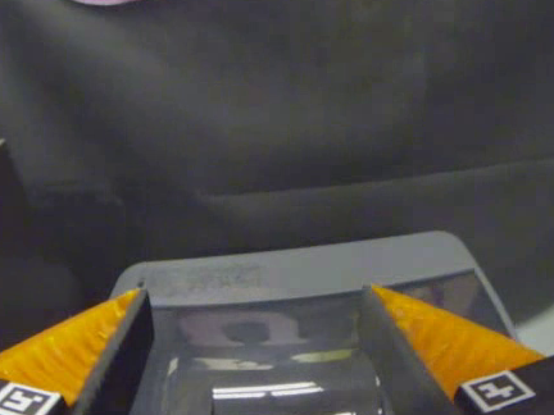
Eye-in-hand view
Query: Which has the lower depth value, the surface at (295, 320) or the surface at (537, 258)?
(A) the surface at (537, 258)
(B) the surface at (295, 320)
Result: B
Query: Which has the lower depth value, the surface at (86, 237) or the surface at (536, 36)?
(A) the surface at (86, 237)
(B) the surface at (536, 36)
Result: B
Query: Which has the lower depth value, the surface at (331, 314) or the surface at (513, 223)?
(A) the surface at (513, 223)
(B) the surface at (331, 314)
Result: B
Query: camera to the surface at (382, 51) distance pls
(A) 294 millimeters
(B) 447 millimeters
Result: B
